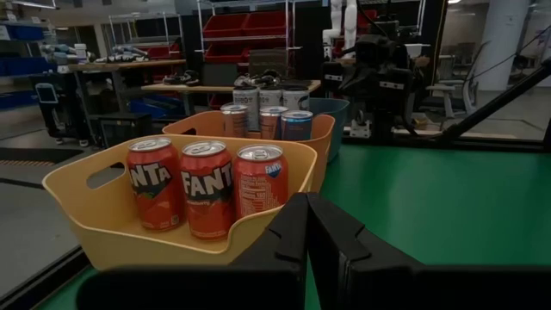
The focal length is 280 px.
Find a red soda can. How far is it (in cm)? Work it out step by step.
Pixel: (205, 162)
Opposite edges: (204, 141), (210, 239)
Size in the image = √((210 − 204)² + (239 − 141)²) = 98 px
Actual size ≈ 12.6 cm
Distance = focal length × actual size ÷ size in the image = 280 × 12.6 ÷ 98 = 36.0 cm
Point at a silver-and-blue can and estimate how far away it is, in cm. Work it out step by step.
Pixel: (295, 119)
Opposite edges: (282, 125), (311, 125)
Size in the image = 311 − 282 = 29 px
Actual size ≈ 4.6 cm
Distance = focal length × actual size ÷ size in the image = 280 × 4.6 ÷ 29 = 44.4 cm
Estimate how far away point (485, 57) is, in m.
3.655
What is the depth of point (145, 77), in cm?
369.0
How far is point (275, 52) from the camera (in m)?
3.238
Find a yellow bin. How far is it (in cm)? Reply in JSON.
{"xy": [119, 244], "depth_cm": 26.4}
